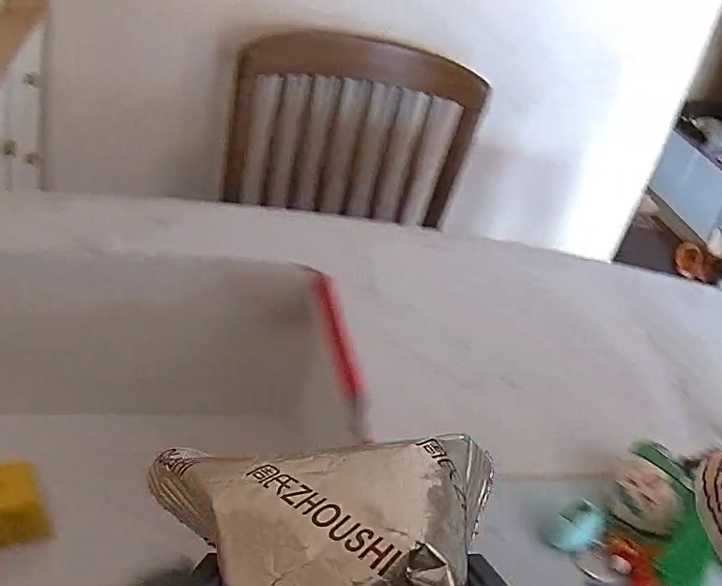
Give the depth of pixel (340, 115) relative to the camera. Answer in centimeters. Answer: That's 122.8 cm.
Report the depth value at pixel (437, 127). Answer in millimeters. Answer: About 1264 mm.
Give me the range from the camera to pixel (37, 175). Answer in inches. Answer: Depth: 44.4 in.
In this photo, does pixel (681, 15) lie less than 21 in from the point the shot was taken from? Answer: No.
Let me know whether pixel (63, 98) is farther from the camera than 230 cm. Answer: No.
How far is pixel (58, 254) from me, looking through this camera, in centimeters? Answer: Pixel (58, 254) sits about 33.5 cm away.
